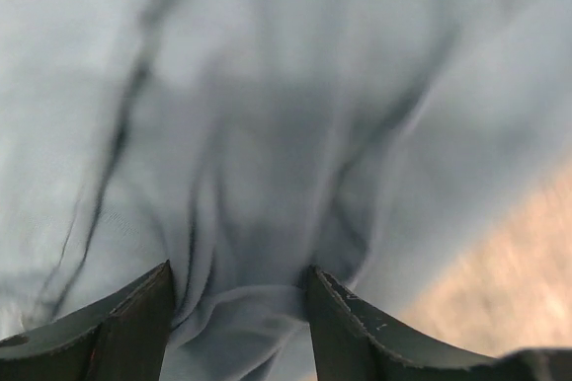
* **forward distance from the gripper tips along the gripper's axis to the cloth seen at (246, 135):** 3.3 cm
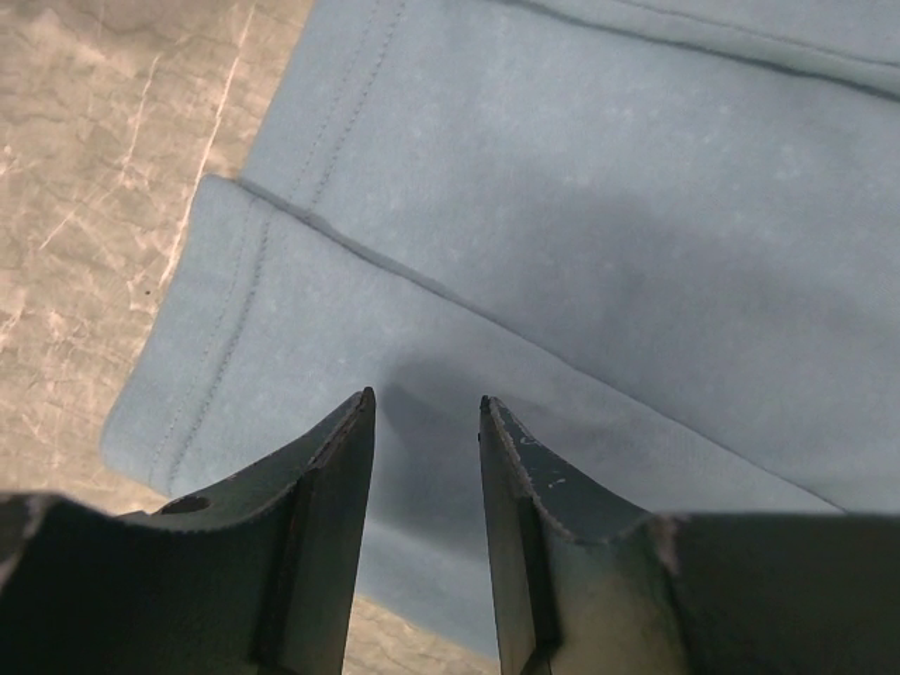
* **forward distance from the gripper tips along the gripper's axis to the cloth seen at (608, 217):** 4.0 cm
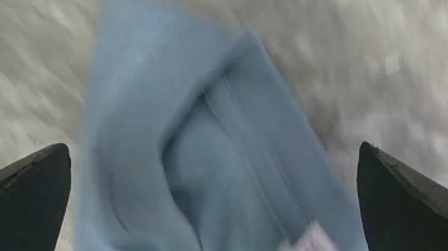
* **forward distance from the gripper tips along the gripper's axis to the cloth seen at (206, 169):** 0.9 cm
